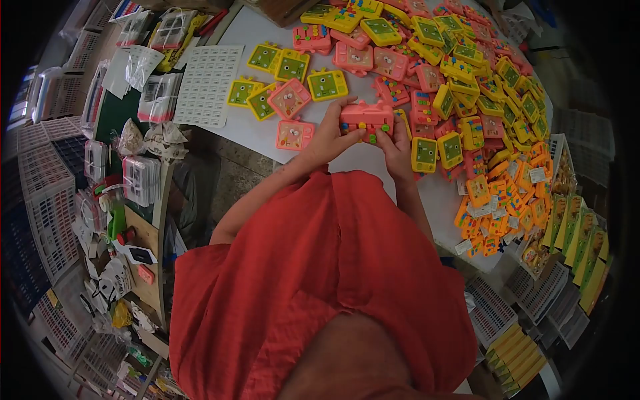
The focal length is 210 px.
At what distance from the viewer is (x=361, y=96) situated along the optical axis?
52.8cm

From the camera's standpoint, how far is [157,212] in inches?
26.41

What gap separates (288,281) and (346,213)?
114 millimetres

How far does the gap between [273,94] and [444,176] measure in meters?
0.600

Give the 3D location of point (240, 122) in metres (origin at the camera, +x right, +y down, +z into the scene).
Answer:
(-0.217, -0.262, 0.563)

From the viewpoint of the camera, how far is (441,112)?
17.74 inches

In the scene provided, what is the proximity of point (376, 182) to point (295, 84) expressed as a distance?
0.361 metres

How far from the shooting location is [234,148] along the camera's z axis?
1251 millimetres

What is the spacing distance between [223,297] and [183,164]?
1.040 metres

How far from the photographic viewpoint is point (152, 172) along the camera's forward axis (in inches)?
22.13

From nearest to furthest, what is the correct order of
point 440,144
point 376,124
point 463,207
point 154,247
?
point 376,124
point 440,144
point 463,207
point 154,247

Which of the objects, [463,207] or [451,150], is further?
[463,207]

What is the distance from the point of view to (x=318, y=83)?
499 millimetres

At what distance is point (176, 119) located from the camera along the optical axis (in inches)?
21.68

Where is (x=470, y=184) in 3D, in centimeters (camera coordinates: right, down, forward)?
(55.2, -8.0, 55.0)

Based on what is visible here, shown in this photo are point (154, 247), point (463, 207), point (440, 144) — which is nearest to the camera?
point (440, 144)

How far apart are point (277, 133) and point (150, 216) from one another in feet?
2.144

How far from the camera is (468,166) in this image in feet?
1.744

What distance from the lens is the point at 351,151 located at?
2.207 ft

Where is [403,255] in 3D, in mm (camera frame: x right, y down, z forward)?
(110, 57, 222)

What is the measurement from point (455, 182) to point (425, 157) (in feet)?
0.645

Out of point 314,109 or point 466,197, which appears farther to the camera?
point 466,197
